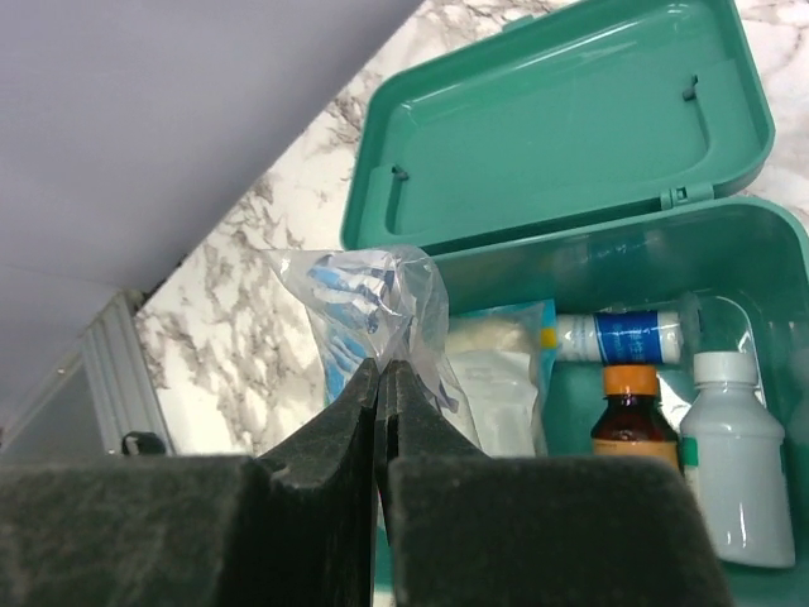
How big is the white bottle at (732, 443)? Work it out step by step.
Physical size ≈ 9.8 cm
Edges: (725, 352), (743, 562)
Apparent size = √((743 - 725)² + (562 - 352)²) = 211 px
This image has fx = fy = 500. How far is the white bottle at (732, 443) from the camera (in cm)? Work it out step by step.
Depth = focal length · physical size / apparent size = 500 · 9.8 / 211 = 23.2 cm
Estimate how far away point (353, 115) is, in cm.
48.2
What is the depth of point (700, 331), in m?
0.274
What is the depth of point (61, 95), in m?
0.413
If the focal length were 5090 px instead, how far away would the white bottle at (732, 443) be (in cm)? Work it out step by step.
Depth = focal length · physical size / apparent size = 5090 · 9.8 / 211 = 236.4 cm
